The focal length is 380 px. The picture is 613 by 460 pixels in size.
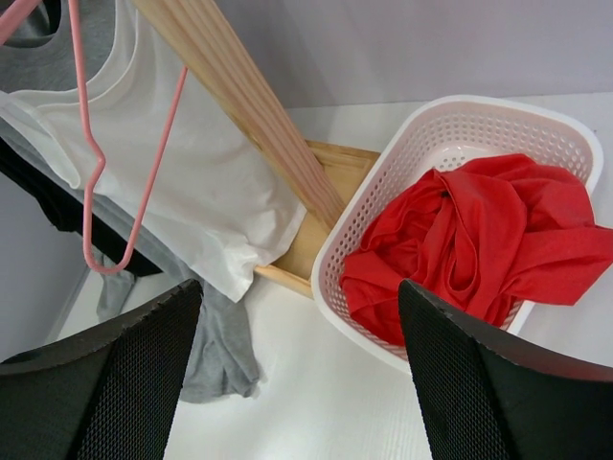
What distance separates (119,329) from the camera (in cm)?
9.1

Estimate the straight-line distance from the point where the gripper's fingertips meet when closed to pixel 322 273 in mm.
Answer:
339

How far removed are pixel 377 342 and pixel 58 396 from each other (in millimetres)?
401

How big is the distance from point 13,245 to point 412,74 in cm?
80.5

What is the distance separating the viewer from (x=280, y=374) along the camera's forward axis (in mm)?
535

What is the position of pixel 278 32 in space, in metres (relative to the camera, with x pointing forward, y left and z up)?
(0.596, 0.045, 0.322)

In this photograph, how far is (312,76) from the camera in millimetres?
663

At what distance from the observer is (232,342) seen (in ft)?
1.864

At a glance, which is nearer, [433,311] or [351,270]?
[433,311]

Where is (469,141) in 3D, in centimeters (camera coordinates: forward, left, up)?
(55.1, -24.1, 13.6)

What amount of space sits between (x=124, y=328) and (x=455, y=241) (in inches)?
15.28

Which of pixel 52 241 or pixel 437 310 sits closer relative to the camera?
pixel 437 310

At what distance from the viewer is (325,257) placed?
48.9 centimetres

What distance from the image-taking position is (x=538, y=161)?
49.7cm

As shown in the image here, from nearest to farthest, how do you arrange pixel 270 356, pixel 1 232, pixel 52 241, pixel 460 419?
1. pixel 460 419
2. pixel 270 356
3. pixel 1 232
4. pixel 52 241

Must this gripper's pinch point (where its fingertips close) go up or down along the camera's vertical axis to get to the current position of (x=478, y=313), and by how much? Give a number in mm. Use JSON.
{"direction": "down", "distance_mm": 66}

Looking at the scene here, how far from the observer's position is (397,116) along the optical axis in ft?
2.123

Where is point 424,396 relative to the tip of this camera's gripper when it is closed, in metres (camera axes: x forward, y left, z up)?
(-0.033, -0.041, -0.031)

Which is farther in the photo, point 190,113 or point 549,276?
point 190,113

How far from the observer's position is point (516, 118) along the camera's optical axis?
1.572 ft

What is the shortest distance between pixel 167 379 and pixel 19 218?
81.4cm

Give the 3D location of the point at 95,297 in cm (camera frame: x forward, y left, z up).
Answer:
(75.2, 42.7, -13.0)

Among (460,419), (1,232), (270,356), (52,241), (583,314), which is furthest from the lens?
(52,241)

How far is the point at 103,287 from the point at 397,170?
589mm

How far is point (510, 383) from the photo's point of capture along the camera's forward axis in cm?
6.8

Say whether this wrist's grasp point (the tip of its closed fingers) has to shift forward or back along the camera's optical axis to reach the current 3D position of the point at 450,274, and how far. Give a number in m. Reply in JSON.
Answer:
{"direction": "forward", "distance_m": 0.257}

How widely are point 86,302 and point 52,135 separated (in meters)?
0.505
